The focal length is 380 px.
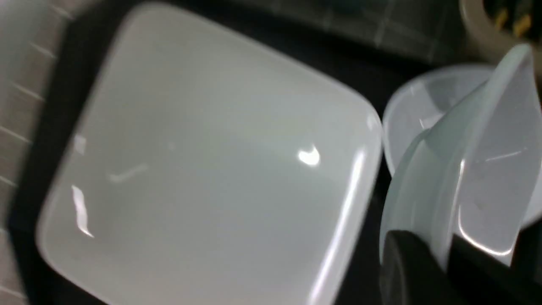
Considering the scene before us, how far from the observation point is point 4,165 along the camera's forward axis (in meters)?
0.325

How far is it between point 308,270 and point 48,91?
26.5 centimetres

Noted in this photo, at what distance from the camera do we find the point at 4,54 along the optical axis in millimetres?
332

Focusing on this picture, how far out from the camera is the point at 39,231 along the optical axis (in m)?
0.317

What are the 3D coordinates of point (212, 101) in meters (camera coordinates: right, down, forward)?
(-0.055, -0.049, 0.321)

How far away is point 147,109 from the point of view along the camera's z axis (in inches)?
12.59

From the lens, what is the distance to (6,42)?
0.333 metres

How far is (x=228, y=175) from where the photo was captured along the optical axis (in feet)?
1.041

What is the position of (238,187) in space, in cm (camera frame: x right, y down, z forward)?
(-3.4, 2.3, 31.7)

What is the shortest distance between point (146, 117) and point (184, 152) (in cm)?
4.3

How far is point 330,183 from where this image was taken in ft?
1.027

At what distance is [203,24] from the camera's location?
32.1cm

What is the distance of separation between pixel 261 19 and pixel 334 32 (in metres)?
0.064

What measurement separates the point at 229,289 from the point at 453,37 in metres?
0.283

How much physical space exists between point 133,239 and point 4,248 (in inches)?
4.27

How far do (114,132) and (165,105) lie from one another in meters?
0.047

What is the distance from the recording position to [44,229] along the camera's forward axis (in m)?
0.317

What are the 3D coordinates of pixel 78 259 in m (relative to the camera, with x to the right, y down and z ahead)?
(-0.163, 0.081, 0.315)
